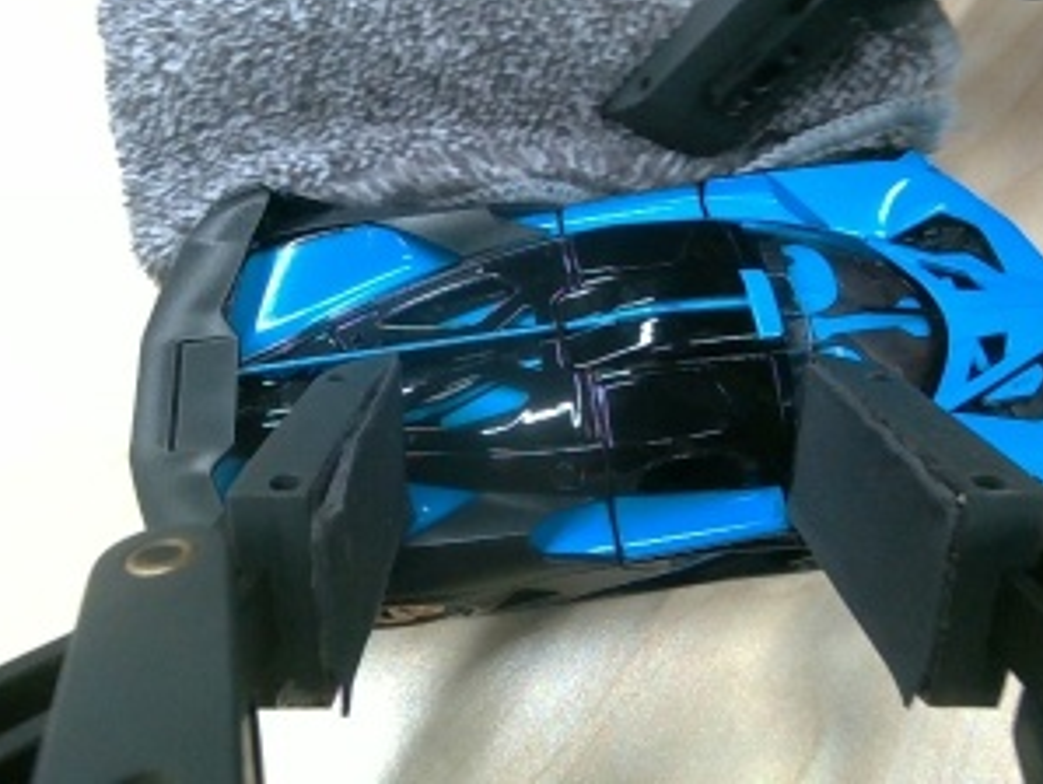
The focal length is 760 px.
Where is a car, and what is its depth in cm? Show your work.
Location: (607, 327)
Opposite edges: (644, 195), (673, 583)
Span in the image = sqrt((673 - 644)**2 + (583 - 195)**2) = 389 px
Physical span ~ 6.3 cm
Distance from the camera = focal length * physical span / span in the image = 760 * 6.3 / 389 = 12.3 cm
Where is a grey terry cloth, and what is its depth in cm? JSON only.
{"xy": [351, 75], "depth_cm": 13.4}
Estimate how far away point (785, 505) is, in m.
0.098
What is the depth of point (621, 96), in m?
0.135
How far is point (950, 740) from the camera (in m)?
0.112
